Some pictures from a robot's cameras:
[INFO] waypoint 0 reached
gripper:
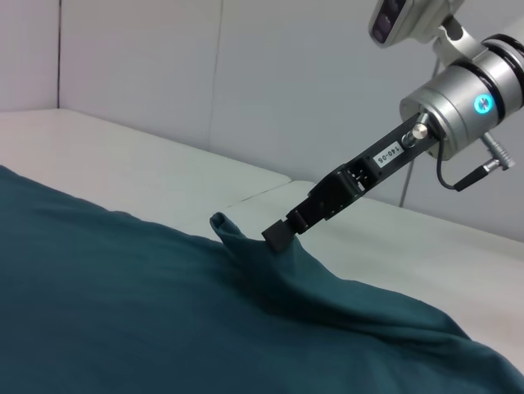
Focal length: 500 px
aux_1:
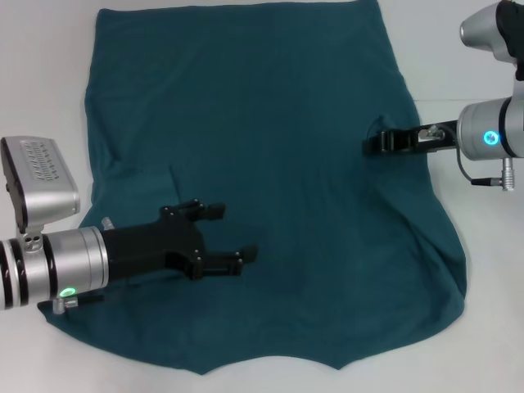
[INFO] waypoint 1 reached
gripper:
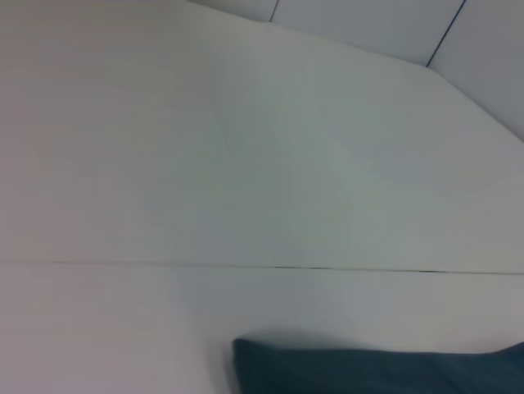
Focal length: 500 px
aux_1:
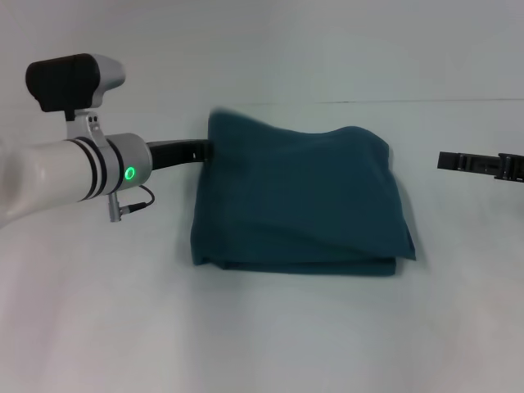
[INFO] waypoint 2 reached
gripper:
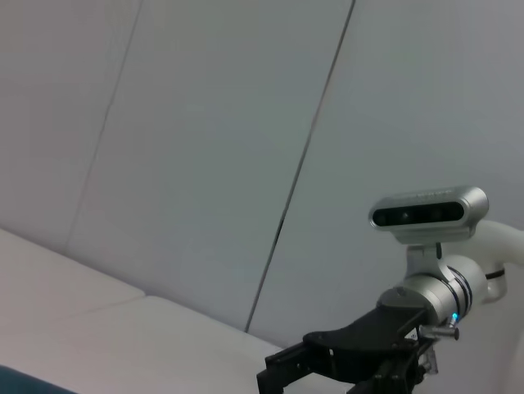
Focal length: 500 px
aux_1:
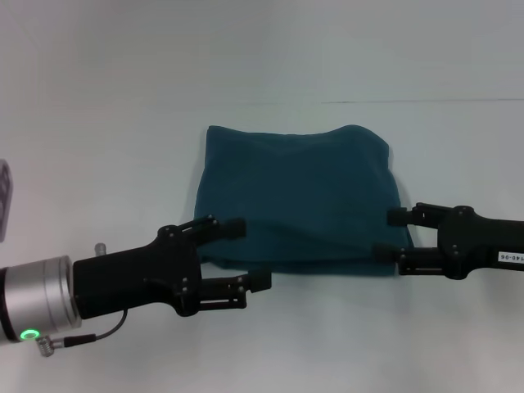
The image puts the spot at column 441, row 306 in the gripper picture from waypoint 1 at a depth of 39 centimetres.
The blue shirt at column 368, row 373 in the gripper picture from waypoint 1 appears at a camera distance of 30 centimetres.
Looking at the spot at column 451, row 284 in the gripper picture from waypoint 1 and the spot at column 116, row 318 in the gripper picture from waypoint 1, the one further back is the spot at column 451, row 284 in the gripper picture from waypoint 1.
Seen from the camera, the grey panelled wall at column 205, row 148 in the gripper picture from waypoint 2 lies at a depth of 89 centimetres.
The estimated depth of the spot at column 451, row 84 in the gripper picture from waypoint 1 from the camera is 100 centimetres.
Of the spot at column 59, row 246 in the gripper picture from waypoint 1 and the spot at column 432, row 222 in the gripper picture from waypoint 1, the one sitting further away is the spot at column 432, row 222 in the gripper picture from waypoint 1.
